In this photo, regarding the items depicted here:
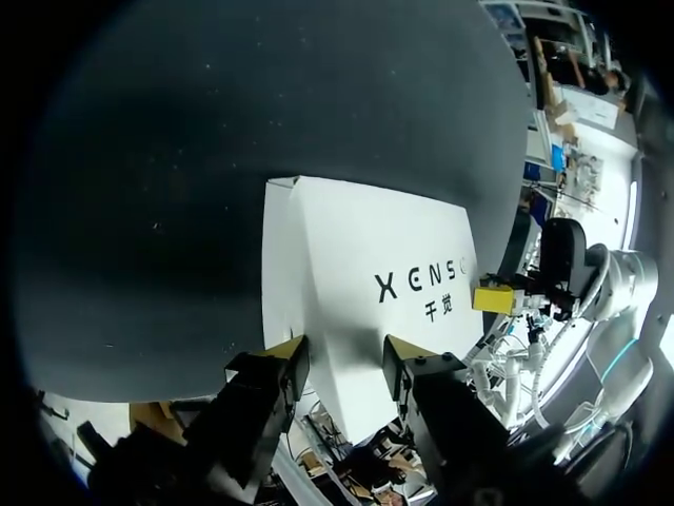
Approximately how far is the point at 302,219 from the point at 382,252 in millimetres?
52

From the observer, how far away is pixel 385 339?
11.2 centimetres

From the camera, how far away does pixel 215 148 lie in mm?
102

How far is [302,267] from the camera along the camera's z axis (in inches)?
4.21

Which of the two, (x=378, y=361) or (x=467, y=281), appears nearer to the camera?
(x=378, y=361)

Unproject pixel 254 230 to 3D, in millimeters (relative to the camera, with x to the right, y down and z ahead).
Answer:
(-62, -20, 139)

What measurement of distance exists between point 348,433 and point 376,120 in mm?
223

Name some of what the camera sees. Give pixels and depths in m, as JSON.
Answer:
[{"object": "lid", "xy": [390, 253], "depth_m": 0.134}]

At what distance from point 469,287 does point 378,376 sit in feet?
0.47

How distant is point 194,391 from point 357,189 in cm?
22.7

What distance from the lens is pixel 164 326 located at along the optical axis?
118 millimetres

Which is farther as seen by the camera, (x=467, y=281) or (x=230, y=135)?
(x=467, y=281)

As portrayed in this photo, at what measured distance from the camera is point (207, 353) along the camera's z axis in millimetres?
146

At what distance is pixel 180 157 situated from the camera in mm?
92

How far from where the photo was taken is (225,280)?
0.14m

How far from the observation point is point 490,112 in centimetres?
25.1

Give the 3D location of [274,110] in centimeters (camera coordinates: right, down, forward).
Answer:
(-4.6, -9.6, 11.2)

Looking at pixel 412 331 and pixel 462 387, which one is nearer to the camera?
pixel 462 387
